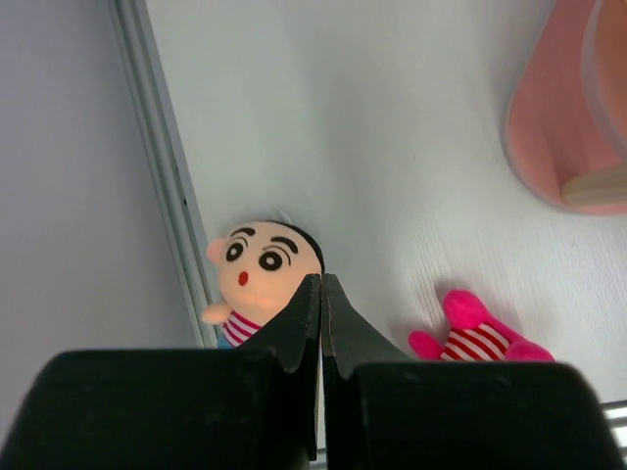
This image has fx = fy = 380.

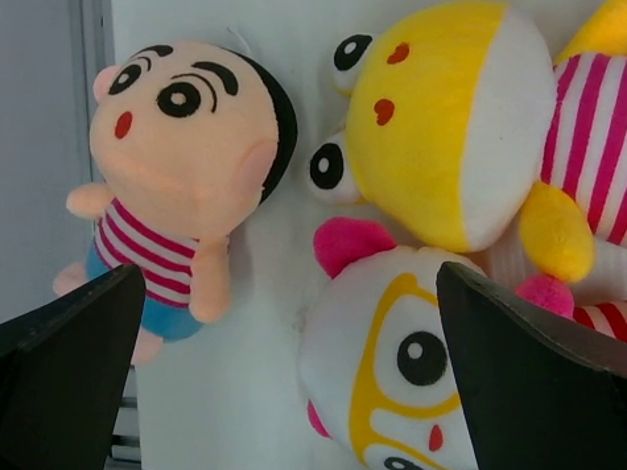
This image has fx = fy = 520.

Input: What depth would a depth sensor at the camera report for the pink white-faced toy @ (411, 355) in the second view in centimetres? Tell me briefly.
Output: Roughly 21.5 cm.
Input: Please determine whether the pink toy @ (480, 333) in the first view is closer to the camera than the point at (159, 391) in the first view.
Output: no
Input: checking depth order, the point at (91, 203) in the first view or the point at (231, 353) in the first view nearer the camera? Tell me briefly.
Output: The point at (231, 353) in the first view is nearer.
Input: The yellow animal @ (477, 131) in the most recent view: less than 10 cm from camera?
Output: no
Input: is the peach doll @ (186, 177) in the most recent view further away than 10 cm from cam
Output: yes
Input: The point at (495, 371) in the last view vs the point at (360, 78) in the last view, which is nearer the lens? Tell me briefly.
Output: Should be the point at (495, 371) in the last view.
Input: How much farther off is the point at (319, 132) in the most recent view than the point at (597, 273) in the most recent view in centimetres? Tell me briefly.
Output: Estimated 4.2 cm.
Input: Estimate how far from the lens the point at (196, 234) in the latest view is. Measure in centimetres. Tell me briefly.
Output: Its depth is about 27.7 cm.
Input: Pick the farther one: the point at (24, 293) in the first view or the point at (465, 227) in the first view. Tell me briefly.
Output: The point at (465, 227) in the first view, by depth.
